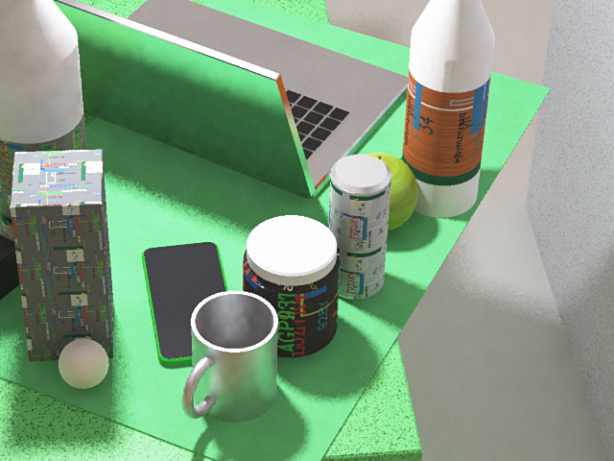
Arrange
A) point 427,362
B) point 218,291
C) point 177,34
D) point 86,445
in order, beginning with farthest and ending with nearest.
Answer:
point 427,362, point 177,34, point 218,291, point 86,445

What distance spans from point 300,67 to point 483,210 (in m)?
0.83

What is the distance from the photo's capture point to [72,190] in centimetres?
139.5

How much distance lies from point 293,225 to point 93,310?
18.6cm

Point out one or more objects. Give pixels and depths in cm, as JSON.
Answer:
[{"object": "laptop", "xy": [229, 90], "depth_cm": 155.3}, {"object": "jar", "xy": [295, 280], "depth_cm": 144.3}]

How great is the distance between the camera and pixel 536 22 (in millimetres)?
2959

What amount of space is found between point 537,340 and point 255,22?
72.6cm

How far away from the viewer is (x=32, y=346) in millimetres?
1484

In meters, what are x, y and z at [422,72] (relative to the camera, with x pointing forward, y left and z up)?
(1.553, -0.105, 0.143)

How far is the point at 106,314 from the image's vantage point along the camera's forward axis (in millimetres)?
1466

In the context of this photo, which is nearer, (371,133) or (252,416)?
(252,416)

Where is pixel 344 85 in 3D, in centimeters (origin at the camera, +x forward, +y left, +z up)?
(178.7, -4.0, 15.1)

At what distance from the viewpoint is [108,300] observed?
1.46 metres

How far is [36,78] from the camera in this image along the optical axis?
143.3 cm

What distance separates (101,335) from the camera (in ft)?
4.86

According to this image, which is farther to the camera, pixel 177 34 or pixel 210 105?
pixel 177 34

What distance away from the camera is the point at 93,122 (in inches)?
68.96

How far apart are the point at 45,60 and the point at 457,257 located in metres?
1.18
